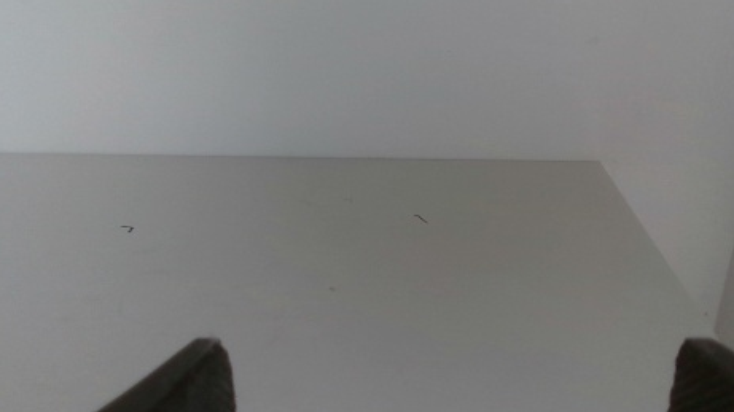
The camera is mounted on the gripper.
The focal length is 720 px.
The camera is separated from the surface at 343,8 by 599 millimeters.
The actual distance between the surface at 300,88 and the surface at 425,244 is close to 197 millimeters.
The camera depth at the surface at 523,376 is 393 millimeters.
